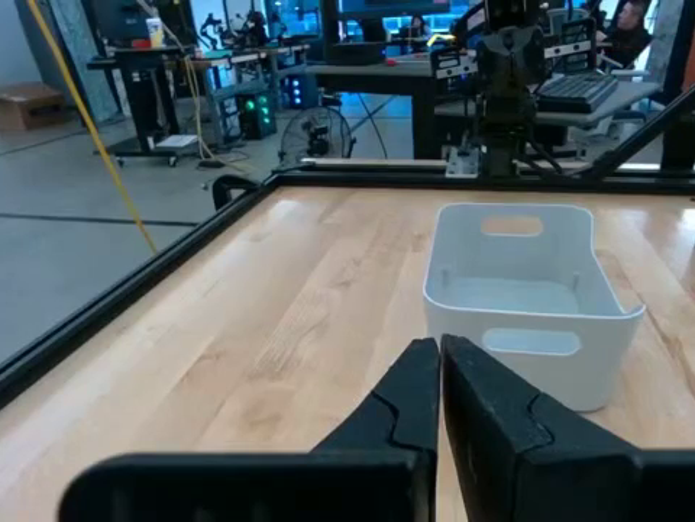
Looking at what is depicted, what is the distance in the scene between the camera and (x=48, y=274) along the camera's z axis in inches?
93.75

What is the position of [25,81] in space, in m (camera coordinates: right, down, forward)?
(-3.394, -1.895, 5.287)

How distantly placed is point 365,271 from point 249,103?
4.139 metres

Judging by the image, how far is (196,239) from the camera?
59.6cm

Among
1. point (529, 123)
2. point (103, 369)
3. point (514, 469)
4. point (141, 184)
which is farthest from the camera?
point (141, 184)

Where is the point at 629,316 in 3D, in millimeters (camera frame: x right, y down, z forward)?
(169, 34, 265)

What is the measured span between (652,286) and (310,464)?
0.510 meters

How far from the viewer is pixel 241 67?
4268 mm

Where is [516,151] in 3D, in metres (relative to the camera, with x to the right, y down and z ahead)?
(0.268, -0.173, 0.721)

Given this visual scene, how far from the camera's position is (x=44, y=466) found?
0.311 m

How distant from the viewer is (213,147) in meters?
4.200

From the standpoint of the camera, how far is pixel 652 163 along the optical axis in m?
0.786

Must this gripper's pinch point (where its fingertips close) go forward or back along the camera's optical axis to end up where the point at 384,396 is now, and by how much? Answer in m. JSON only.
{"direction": "back", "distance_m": 0.034}

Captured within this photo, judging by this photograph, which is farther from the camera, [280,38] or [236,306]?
[280,38]

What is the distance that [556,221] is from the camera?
0.415 meters

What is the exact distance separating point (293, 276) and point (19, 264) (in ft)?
8.344

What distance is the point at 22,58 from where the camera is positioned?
17.163ft

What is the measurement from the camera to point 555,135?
1.014 meters

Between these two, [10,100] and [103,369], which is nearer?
[103,369]

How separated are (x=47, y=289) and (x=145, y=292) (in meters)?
2.083

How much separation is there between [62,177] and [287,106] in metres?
2.121

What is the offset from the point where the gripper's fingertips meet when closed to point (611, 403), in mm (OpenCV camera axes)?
(166, 81, 204)

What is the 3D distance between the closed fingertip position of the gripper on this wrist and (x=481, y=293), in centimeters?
36.3

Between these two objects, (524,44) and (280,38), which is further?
(280,38)

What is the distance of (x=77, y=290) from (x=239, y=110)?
2583 millimetres

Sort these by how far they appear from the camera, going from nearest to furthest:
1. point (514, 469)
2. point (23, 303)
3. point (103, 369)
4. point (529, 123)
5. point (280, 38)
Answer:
point (514, 469) → point (103, 369) → point (529, 123) → point (23, 303) → point (280, 38)

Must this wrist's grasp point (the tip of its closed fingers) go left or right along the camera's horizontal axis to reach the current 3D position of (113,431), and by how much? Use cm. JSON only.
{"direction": "left", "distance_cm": 17.9}
